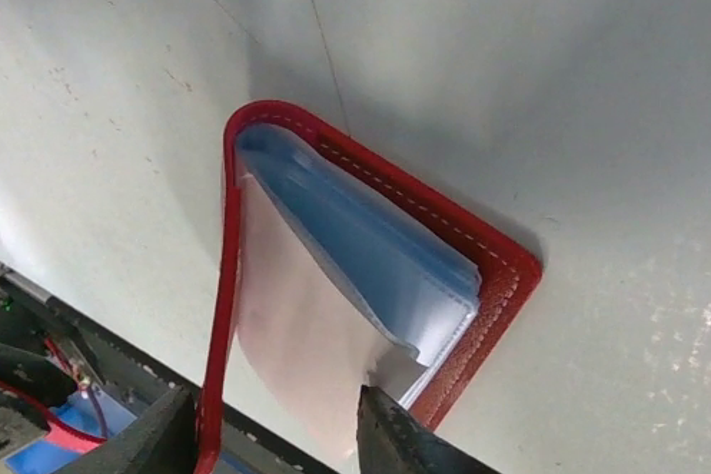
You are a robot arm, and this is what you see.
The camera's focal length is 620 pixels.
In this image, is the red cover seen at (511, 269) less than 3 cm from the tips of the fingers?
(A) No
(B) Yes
(A) No
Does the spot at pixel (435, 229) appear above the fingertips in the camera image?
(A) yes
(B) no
(A) yes
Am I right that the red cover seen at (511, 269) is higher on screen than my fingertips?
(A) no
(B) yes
(B) yes
